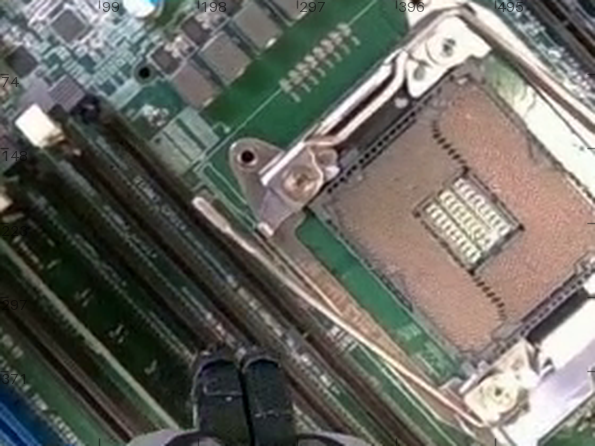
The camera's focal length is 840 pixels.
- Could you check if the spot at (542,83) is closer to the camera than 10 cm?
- No
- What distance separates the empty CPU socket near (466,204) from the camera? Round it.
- About 21 cm
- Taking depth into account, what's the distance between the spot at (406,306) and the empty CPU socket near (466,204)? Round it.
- About 3 cm
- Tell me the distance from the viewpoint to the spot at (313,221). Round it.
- About 21 cm
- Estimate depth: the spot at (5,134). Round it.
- About 19 cm
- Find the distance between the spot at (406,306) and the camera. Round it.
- About 21 cm
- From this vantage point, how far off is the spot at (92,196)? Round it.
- About 20 cm
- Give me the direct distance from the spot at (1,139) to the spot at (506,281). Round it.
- About 12 cm
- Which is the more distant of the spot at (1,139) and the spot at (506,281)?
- The spot at (506,281)
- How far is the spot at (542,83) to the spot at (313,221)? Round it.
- About 6 cm
